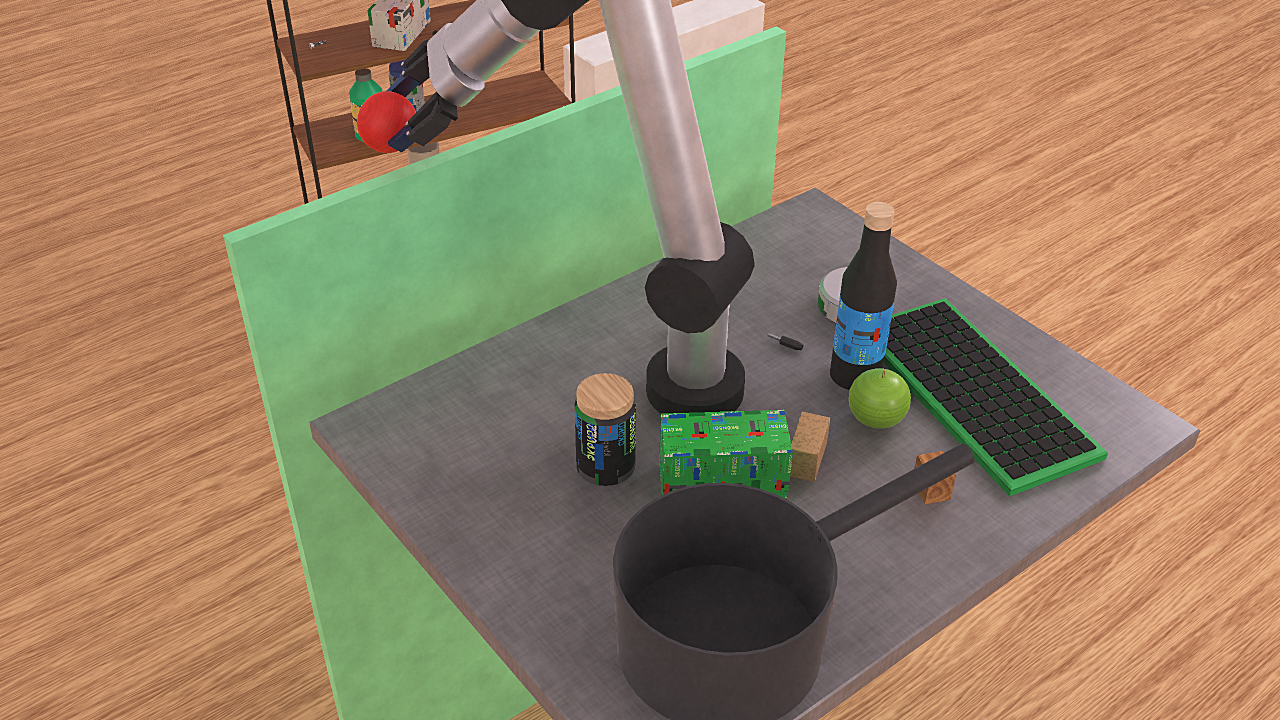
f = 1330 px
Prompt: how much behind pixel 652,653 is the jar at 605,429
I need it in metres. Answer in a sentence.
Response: The camera's distance to the jar at 605,429 is greater than its distance to pixel 652,653 by 0.21m.

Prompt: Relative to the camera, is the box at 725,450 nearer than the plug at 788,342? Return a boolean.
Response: True

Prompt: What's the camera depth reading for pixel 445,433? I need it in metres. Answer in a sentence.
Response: Pixel 445,433 sits 1.47m from the camera.

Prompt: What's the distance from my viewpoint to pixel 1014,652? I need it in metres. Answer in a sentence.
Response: From where the picture was taken, pixel 1014,652 is about 2.39m away.

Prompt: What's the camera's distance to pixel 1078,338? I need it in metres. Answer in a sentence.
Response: Pixel 1078,338 lies at roughly 3.06m from the camera.

